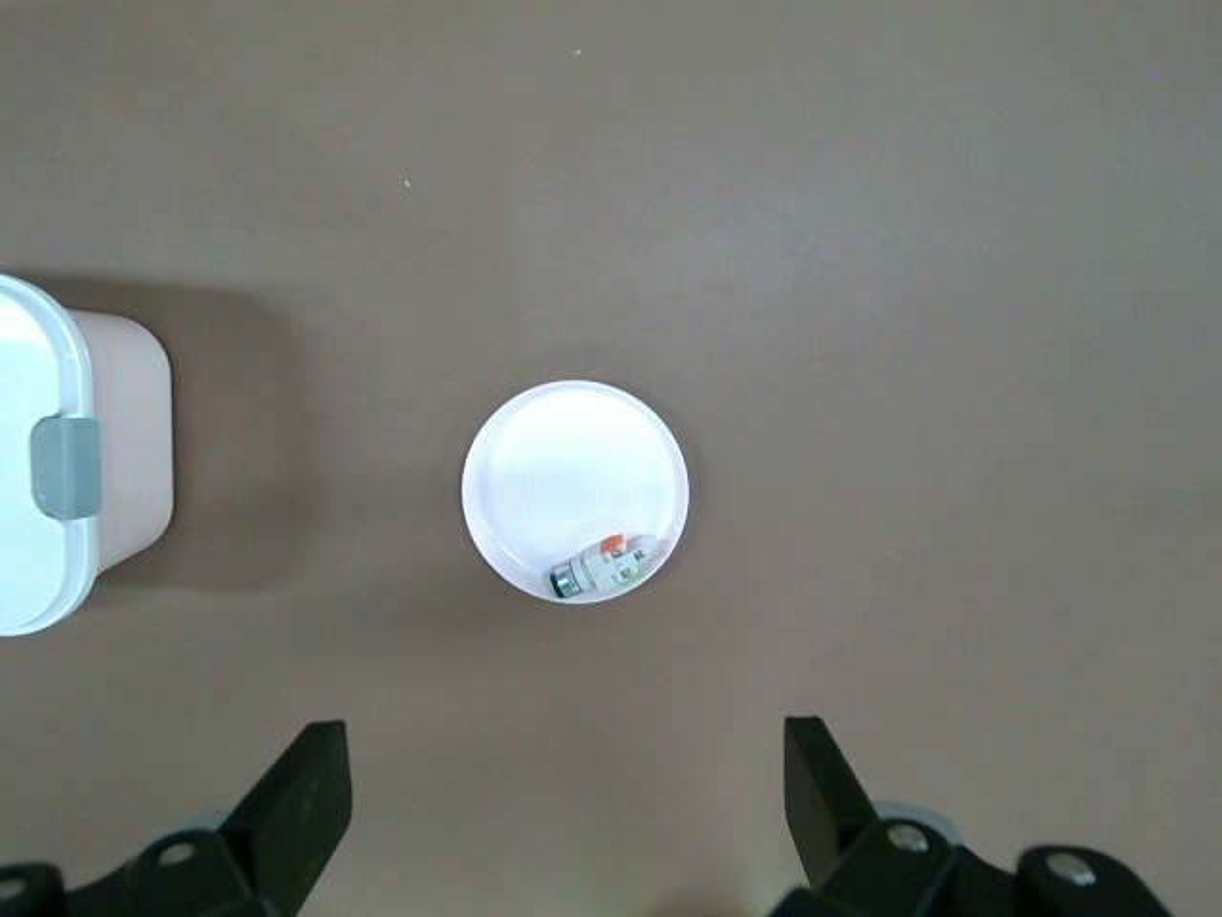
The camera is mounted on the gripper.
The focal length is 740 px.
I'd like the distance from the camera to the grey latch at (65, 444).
45.8 cm
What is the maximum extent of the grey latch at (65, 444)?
6.4 cm
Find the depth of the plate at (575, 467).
61.4 cm
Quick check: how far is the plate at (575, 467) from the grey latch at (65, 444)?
34.8 cm
